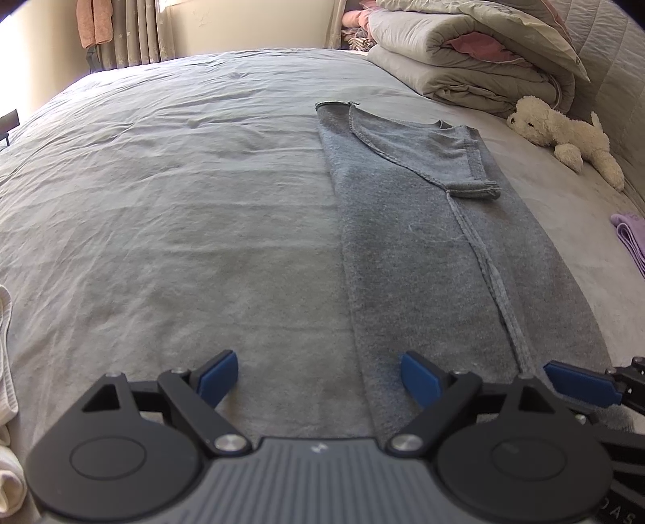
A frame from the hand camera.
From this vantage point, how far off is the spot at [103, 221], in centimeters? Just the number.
23
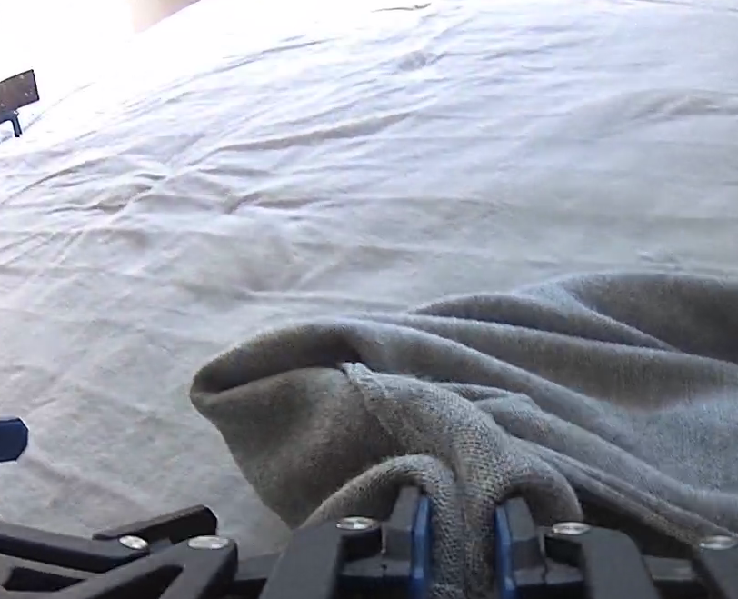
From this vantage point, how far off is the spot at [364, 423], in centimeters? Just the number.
17
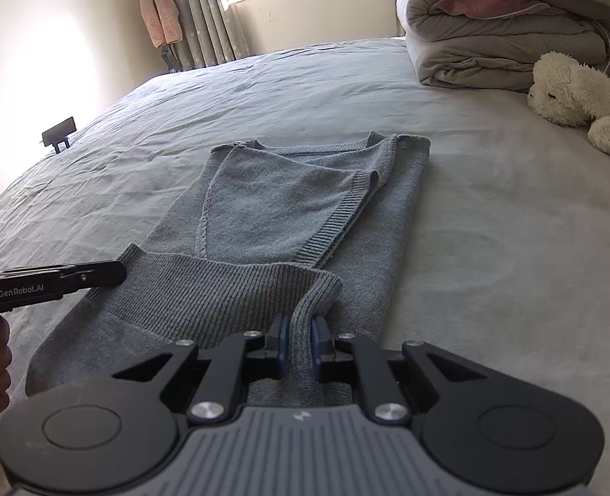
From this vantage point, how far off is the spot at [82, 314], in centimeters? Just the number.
18
